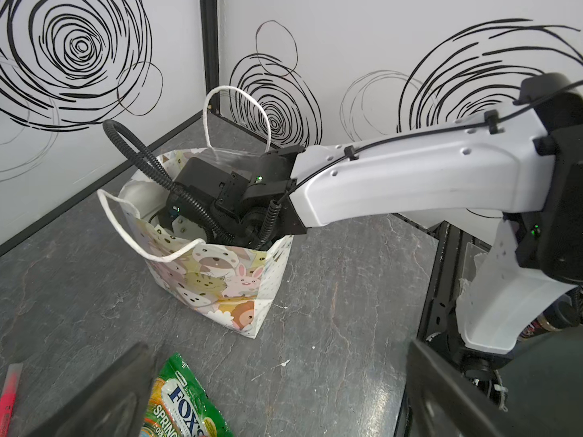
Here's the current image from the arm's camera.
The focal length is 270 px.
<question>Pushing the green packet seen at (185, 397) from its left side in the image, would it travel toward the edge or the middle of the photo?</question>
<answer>The middle</answer>
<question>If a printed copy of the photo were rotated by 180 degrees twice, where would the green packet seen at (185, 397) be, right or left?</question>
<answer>Left</answer>
